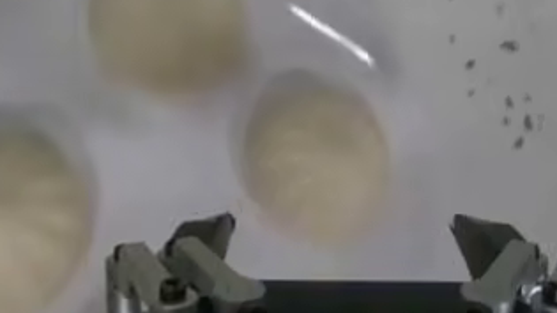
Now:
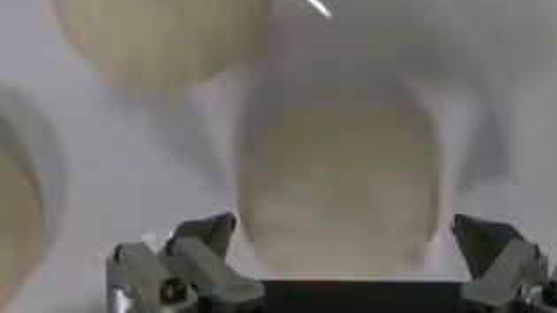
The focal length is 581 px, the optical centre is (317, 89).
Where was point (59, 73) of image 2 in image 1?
[85, 93]
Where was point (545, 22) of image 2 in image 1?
[417, 36]
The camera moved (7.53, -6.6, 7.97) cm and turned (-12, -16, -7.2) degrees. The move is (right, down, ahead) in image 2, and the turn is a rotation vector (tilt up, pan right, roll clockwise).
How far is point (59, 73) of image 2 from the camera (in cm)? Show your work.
Same point in image 1: (85, 93)
Lens distortion: small
Without the rotation = (85, 93) rotated by (12, 16, 7.2) degrees = (264, -45)
Disparity in x = 264 - 59 = 205 px
Pixels from centre = 264 - 317 = -53 px
Depth = (focal length * move right - pixels from centre * move ahead) / disparity = (581 * 7.53 - (-53) * 7.97) / 205 = (4374.93 - (-422.41)) / 205 = 4797.34 / 205 = 23.4 cm
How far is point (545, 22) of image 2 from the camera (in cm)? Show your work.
Same point in image 1: (417, 36)
Lens distortion: small
Without the rotation = (417, 36) rotated by (12, 16, 7.2) degrees = (622, -77)
Disparity in y = -77 - 22 = -99 px
Pixels from centre = -77 - 89 = -166 px
Depth = (focal length * move down - pixels from centre * move ahead) / disparity = (581 * (-6.6) - (-166) * 7.97) / (-99) = (-3834.6 - (-1323.02)) / (-99) = -2511.58 / (-99) = 25.4 cm
